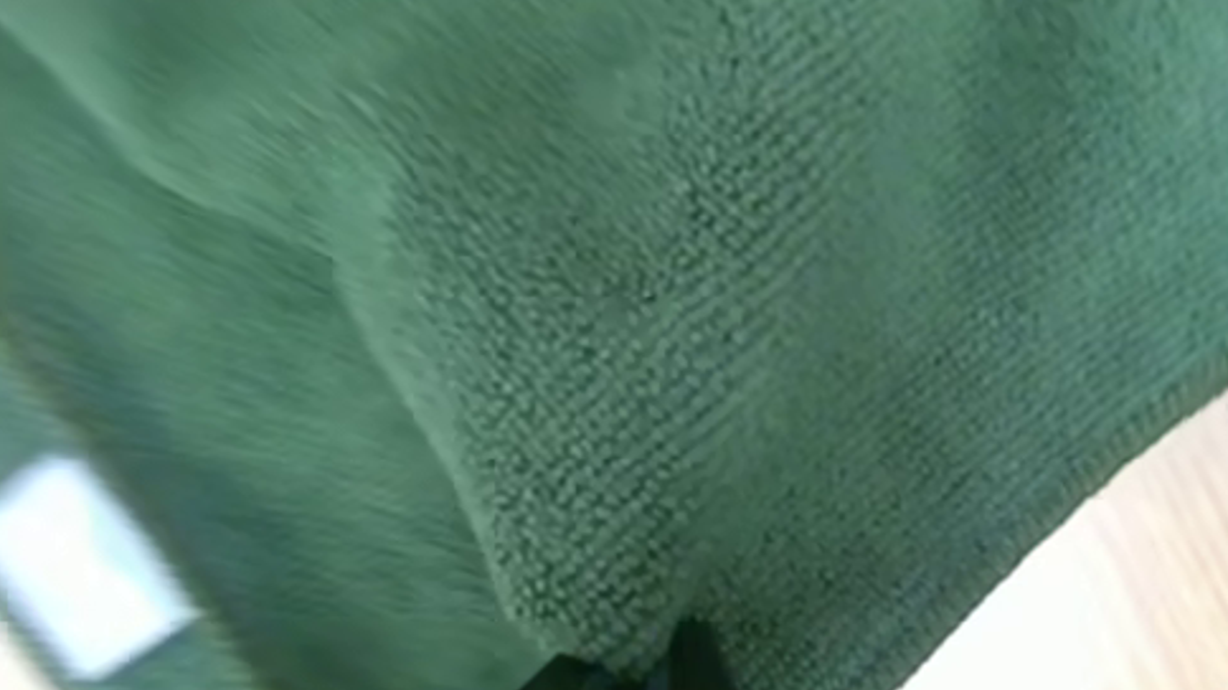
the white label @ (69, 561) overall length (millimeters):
37
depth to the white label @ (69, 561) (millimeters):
172
